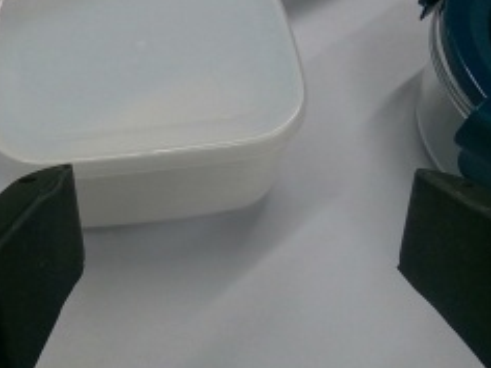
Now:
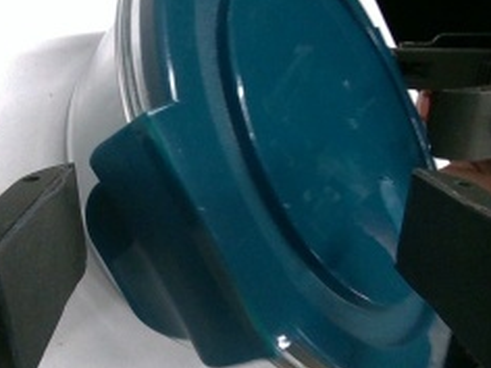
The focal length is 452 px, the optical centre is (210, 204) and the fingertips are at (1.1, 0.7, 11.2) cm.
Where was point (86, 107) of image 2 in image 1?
[428, 120]
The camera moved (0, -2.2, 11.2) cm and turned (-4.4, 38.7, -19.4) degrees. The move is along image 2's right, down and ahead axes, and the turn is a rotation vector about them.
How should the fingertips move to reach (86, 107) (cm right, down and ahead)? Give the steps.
Same point in image 1: (428, 120)
Lens distortion: too large to triangulate
Estimated depth ≈ 13.6 cm
Right of the camera = (x - centre x) · depth / focal length = (86 - 210) · 13.6 / 452 = -3.7 cm
Down from the camera = (y - centre y) · depth / focal length = (107 - 204) · 13.6 / 452 = -2.9 cm
Offset = (right, down, depth) - fingertips = (-3.7, -2.9, 13.6) - (1.1, 0.7, 11.2) = (-4.8, -3.6, 2.4) cm
Between the fingers? no
